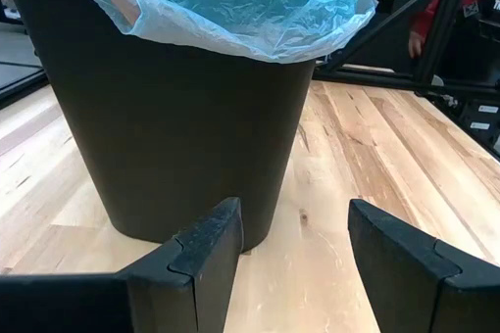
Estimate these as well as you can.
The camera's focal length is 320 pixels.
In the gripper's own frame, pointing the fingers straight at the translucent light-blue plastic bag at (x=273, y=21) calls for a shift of 1 centimeter left and 7 centimeters up.
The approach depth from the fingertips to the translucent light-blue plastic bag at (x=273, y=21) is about 7 centimeters.
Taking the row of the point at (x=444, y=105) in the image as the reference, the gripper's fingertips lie below it.
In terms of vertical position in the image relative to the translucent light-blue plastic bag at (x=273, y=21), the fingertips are further down.
